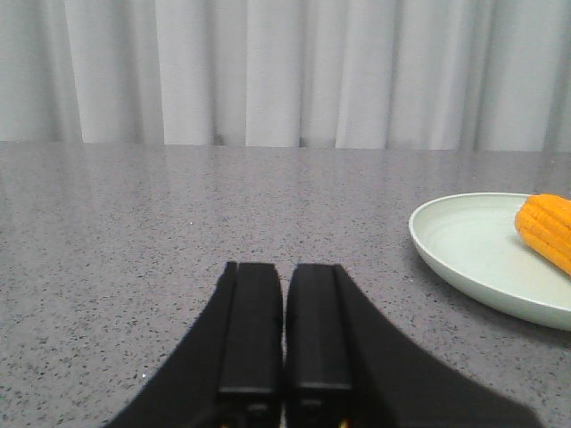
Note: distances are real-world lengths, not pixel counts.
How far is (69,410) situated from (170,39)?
0.58m

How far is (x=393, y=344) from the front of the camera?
78 millimetres

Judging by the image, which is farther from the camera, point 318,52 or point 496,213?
point 318,52

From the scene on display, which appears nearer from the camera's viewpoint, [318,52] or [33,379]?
[33,379]

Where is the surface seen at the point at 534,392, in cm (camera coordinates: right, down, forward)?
(12.3, 9.8, 21.8)

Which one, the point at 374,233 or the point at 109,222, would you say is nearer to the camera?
the point at 374,233

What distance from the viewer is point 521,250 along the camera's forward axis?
0.35 m

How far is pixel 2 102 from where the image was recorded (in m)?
0.72

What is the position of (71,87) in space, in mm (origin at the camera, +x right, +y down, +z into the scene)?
(-356, -176, 731)

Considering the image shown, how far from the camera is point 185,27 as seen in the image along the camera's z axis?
0.67m

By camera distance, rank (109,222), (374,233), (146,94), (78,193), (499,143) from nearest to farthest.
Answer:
1. (374,233)
2. (109,222)
3. (78,193)
4. (499,143)
5. (146,94)

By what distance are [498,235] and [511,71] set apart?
36.8cm

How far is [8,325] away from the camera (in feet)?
0.89

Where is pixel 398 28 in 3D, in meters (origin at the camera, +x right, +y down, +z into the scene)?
(0.168, -0.249, 0.659)

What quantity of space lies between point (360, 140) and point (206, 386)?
672mm

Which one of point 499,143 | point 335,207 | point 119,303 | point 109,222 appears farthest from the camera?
point 499,143

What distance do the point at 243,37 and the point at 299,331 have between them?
0.65m

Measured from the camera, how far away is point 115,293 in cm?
30.5

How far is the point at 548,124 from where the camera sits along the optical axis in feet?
2.22

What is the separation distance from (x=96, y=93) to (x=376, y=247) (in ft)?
1.82

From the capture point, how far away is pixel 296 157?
66.8 centimetres

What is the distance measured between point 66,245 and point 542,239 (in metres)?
0.38

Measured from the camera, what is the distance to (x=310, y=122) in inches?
28.45
